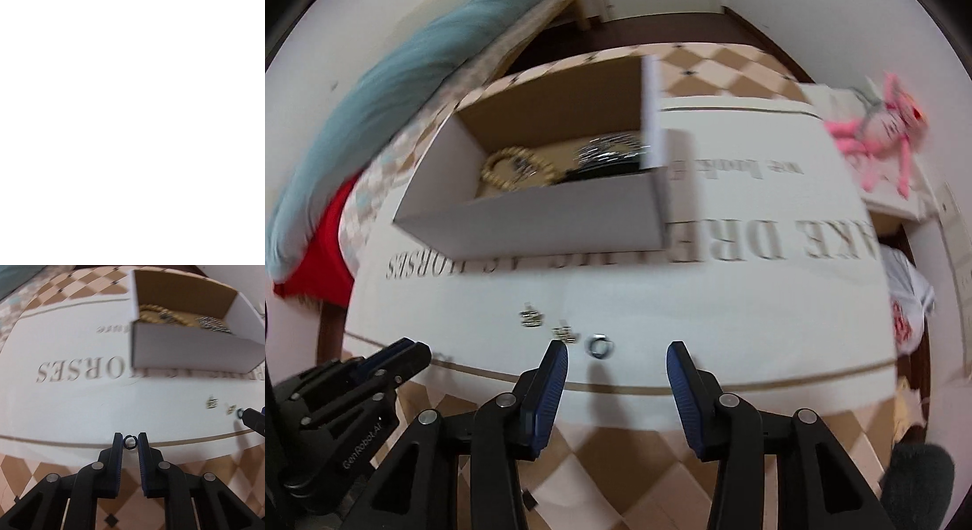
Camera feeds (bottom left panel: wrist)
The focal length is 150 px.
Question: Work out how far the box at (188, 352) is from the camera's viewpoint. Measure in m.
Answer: 0.138 m

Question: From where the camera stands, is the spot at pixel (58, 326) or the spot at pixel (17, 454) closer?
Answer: the spot at pixel (17, 454)

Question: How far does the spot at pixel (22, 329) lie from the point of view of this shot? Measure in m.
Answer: 0.195 m

